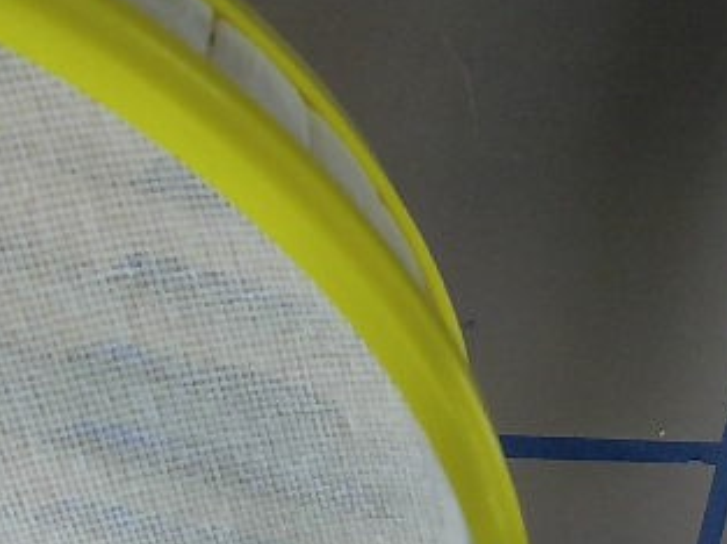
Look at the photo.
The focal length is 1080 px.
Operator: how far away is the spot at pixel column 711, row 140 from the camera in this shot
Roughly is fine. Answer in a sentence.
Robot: From where the picture was taken, the spot at pixel column 711, row 140 is about 15 inches away.
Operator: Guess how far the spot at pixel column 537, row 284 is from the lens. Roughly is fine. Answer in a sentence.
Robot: The range from the camera to the spot at pixel column 537, row 284 is 15 inches.
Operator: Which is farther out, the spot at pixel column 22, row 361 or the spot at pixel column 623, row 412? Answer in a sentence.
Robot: Of the spot at pixel column 22, row 361 and the spot at pixel column 623, row 412, the camera is farther from the spot at pixel column 623, row 412.
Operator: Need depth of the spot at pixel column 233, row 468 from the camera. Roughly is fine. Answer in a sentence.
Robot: In this image, the depth of the spot at pixel column 233, row 468 is roughly 7 inches.
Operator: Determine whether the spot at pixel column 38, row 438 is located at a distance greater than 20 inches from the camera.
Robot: No.
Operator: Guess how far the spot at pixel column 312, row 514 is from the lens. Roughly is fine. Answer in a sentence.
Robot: The camera is separated from the spot at pixel column 312, row 514 by 7 inches.
